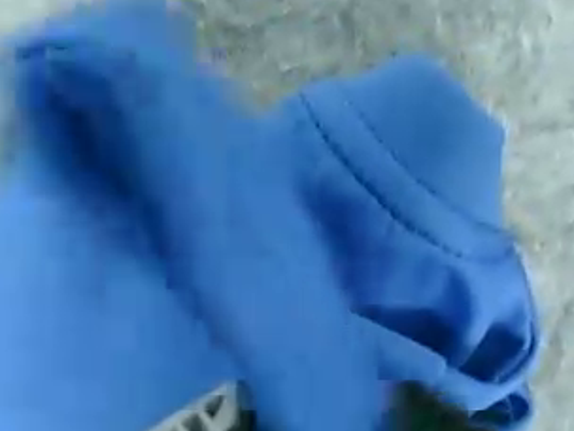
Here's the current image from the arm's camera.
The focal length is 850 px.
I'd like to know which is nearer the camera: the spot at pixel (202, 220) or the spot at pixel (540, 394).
spot at pixel (202, 220)
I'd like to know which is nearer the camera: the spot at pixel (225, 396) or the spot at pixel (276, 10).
spot at pixel (225, 396)
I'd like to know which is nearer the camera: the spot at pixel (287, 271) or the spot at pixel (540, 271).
spot at pixel (287, 271)
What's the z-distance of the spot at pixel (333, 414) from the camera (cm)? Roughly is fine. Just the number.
13
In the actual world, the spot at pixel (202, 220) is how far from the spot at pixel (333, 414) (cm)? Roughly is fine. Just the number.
4
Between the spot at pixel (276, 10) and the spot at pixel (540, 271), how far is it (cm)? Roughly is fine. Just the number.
9
